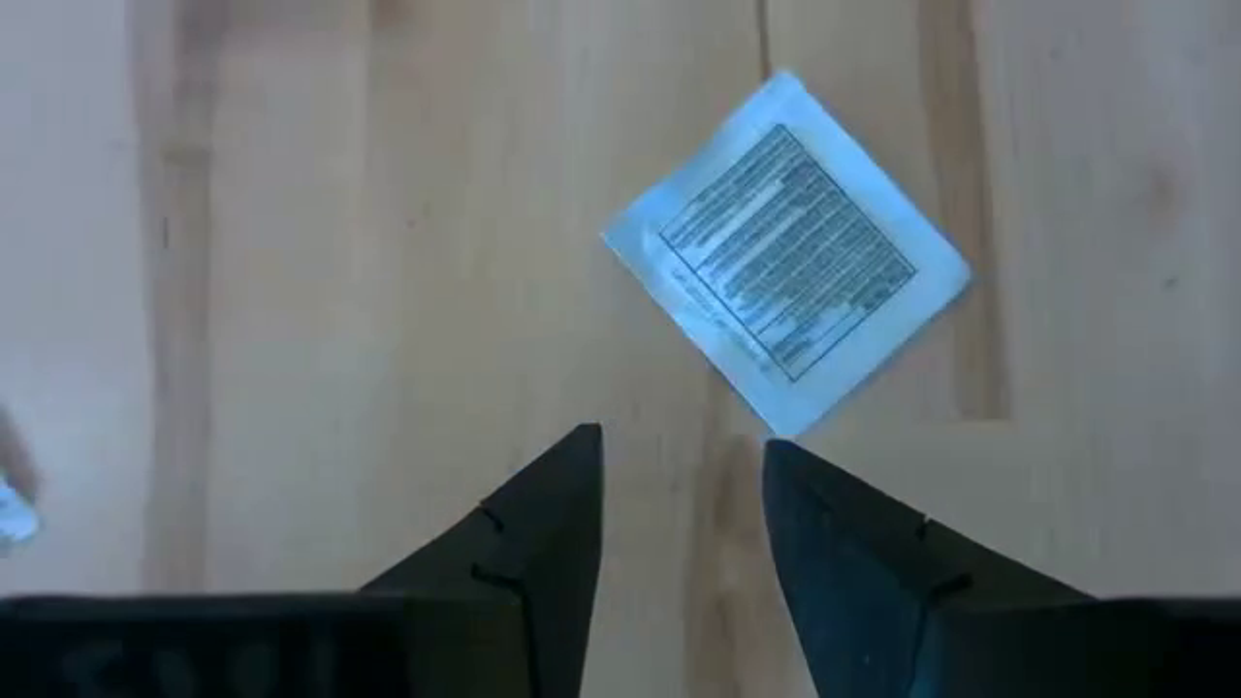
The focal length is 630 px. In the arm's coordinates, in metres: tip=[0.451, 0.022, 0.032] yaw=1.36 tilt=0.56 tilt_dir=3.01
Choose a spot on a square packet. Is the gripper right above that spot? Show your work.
Square packet: at (788, 253)
Where the gripper would land: (681, 467)
Error right in the picture ≈ 0.024 m
Error up in the picture ≈ 0.043 m
Picture right, in the arm's axes = (cos(yaw), sin(yaw)) = (cos(1.36), sin(1.36)) = (0.209, 0.978)
Picture up, in the arm's axes = (-sin(yaw), cos(yaw)) = (-0.978, 0.209)
Move = error right × picture right + error up × picture up = 0.024 × (0.209, 0.978) + 0.043 × (-0.978, 0.209) = (-0.037, 0.032) m
Goal = tip + move = (0.451, 0.022) + (-0.037, 0.032) = (0.414, 0.054) m
Distance to move = √((-0.037)² + 0.032²) = 0.049 m
Lined up (within 0.02 m)? 0.049 ≥ 0.02, so no
